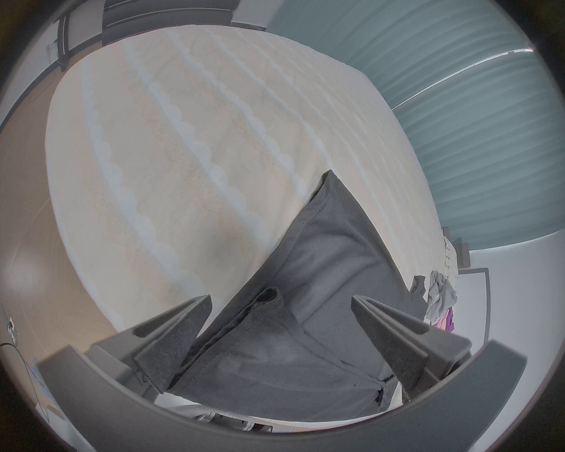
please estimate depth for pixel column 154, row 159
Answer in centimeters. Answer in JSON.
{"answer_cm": 10.5}
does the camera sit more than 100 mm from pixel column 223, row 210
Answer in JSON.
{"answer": true}
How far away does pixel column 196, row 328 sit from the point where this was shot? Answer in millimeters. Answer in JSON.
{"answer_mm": 70}
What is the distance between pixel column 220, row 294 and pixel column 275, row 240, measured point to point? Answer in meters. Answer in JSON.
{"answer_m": 0.072}
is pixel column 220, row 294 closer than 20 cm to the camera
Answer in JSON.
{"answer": true}
